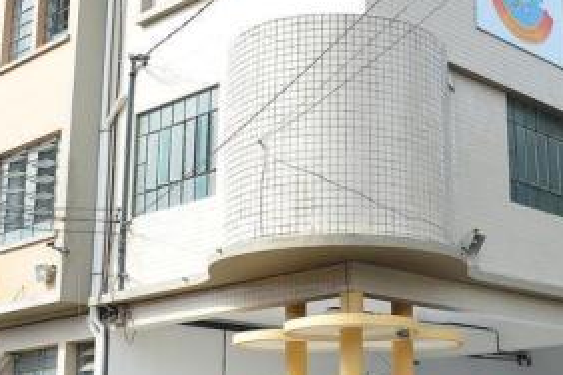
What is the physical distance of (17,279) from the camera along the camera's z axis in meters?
18.5

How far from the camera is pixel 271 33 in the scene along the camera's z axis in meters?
14.4

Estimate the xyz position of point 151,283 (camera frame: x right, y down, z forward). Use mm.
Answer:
(-1893, 1417, 16377)

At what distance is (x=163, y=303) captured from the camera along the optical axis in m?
16.4

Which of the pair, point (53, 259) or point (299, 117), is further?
point (53, 259)

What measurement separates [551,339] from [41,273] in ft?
27.7

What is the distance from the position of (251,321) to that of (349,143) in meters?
4.58

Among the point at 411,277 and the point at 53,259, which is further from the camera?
the point at 53,259

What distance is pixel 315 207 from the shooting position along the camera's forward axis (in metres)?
13.5

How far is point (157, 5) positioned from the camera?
58.8 feet

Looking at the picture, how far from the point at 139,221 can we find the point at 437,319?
4.85m

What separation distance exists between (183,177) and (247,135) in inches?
102

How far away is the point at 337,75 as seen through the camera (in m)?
13.8

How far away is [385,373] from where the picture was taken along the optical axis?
1949 cm

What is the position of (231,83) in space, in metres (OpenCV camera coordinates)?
(-0.65, -1.38, 14.82)

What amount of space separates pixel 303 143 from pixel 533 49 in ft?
17.3

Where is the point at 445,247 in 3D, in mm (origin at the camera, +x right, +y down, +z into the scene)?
(2076, 758, 13735)

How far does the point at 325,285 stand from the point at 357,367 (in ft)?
3.73

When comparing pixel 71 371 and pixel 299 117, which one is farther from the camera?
pixel 71 371

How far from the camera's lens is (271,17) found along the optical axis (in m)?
15.8

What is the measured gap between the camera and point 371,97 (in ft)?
45.4
